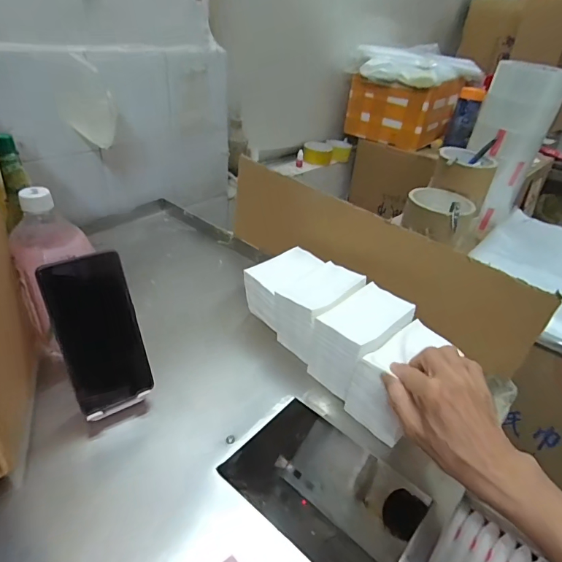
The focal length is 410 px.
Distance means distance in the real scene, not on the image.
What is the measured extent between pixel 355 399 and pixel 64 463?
31.0 cm

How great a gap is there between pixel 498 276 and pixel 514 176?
0.36m

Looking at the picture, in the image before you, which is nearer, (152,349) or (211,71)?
(152,349)

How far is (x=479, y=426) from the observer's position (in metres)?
0.33

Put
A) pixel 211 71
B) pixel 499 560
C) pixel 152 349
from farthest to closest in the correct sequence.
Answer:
1. pixel 211 71
2. pixel 152 349
3. pixel 499 560

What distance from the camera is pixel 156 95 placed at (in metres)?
0.75

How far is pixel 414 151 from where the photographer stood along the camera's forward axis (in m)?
1.21

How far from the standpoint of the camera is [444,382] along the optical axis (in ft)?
1.14

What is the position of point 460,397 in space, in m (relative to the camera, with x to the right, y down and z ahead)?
(0.150, 0.097, 0.339)

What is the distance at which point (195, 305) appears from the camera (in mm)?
617

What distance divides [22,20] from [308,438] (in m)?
0.70

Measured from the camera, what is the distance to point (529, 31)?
139.0cm

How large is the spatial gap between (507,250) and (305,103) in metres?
1.20

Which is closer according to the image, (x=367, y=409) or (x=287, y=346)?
(x=367, y=409)

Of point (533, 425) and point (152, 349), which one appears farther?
point (533, 425)

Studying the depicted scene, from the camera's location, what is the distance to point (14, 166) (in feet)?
1.52

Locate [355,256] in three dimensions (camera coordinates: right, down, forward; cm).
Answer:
(10.3, -3.4, 56.3)

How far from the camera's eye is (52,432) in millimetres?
430

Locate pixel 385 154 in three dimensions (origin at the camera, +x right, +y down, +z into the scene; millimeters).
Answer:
(324, -392, 1256)

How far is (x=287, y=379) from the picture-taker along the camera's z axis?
0.50 metres

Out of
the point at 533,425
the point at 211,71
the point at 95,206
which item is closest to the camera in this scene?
the point at 533,425

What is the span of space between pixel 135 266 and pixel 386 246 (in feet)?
1.35

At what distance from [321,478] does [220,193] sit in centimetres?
62.5
